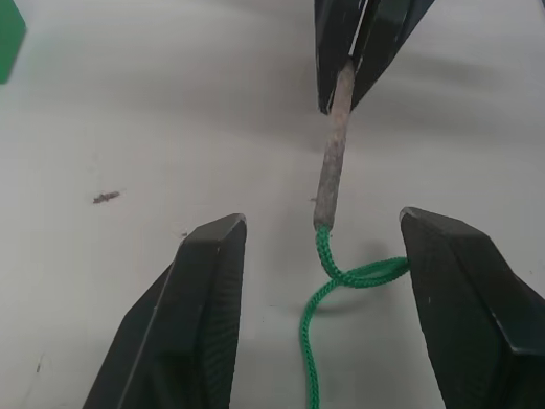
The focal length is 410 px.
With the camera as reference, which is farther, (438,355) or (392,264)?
(392,264)

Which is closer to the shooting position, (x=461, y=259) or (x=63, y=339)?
(x=461, y=259)

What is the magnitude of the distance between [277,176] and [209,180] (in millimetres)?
20

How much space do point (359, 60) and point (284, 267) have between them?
57mm

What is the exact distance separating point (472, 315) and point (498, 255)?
0.012 meters

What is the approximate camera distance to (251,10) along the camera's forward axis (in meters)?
0.159

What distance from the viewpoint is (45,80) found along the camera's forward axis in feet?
0.453

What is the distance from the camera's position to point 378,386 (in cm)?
9.7

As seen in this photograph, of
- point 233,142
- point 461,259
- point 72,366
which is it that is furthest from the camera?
point 233,142

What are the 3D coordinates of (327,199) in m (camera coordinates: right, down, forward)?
(0.012, -0.001, 0.089)

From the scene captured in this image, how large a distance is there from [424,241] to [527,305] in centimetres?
2.5

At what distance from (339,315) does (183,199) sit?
5.4 centimetres

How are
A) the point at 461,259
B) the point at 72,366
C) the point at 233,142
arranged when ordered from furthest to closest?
the point at 233,142, the point at 72,366, the point at 461,259

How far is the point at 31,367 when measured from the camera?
0.096 metres

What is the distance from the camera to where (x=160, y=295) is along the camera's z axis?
66 mm

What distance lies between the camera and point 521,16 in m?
0.173

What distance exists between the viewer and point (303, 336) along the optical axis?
103 mm

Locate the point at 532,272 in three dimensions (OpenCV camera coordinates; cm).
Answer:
(7.4, 1.9, 11.3)

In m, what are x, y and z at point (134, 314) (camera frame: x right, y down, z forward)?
(-0.022, 0.017, 0.067)

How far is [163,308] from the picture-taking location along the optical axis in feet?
0.206

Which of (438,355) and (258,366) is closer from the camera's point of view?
(438,355)

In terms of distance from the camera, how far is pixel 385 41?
0.330ft

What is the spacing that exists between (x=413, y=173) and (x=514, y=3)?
0.118 metres
